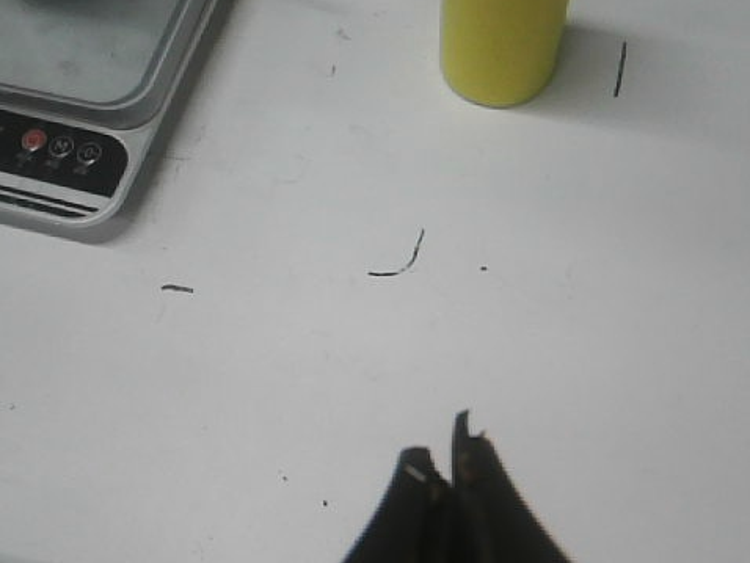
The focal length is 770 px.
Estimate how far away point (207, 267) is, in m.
0.376
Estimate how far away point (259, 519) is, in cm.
32.9
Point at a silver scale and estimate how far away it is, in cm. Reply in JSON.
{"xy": [112, 110], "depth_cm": 37.1}
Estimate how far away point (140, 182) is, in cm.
39.4
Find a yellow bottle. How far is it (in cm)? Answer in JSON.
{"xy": [509, 14], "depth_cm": 34.4}
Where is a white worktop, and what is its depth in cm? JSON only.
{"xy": [689, 328], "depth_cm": 36.5}
